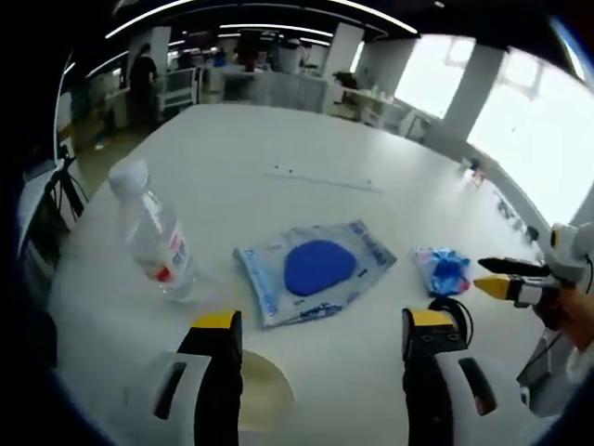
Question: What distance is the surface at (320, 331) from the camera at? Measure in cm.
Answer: About 21.7 centimetres

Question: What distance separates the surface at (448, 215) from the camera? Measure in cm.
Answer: About 49.4 centimetres

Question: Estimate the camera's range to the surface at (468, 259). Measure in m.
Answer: About 0.319 metres

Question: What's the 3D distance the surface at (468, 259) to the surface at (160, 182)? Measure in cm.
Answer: About 67.0 centimetres

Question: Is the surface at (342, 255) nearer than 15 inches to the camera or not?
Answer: Yes

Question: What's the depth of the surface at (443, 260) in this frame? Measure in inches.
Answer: About 11.4 inches

